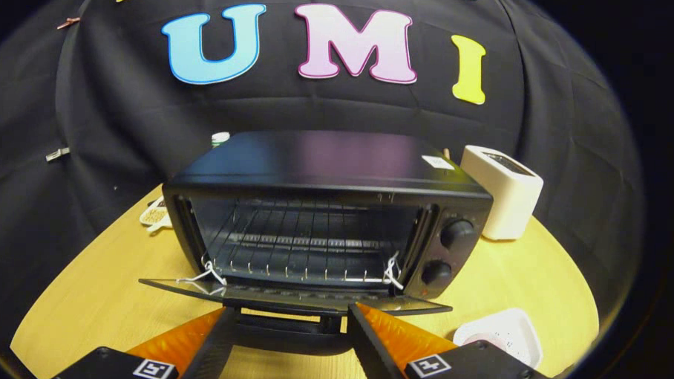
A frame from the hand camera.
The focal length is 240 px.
Q1. 6.4cm — is the surface at (361,345) closer than that to the camera? True or false?
A1. false

Q2. Depth reading at the wooden table at (109,283) in cm? Use a full sentence.
A2. Seen from the camera, the wooden table at (109,283) lies at a depth of 23.7cm.

Q3. Is the surface at (102,275) nearer the camera than the surface at (280,73), or is it the reverse? Use a full sentence.
A3. Between the surface at (102,275) and the surface at (280,73), the one more in the foreground is the surface at (102,275).

Q4. Need depth of the surface at (312,114) from the camera. Report lengths in cm. Use a full sentence.
A4. Judging by eye, the surface at (312,114) is 68.3cm from the camera.

Q5. Tell me the distance from the camera to the surface at (319,115). Report lengths in cm. Use a full sentence.
A5. In camera coordinates, the surface at (319,115) has a depth of 68.6cm.

Q6. Range to the surface at (189,94) in cm? Use a full sentence.
A6. Judging by eye, the surface at (189,94) is 58.1cm from the camera.

Q7. Guess how far the surface at (135,147) is from the lens. Report lengths in cm. Tell me briefly.
A7. From the lens, the surface at (135,147) is about 59.1cm away.

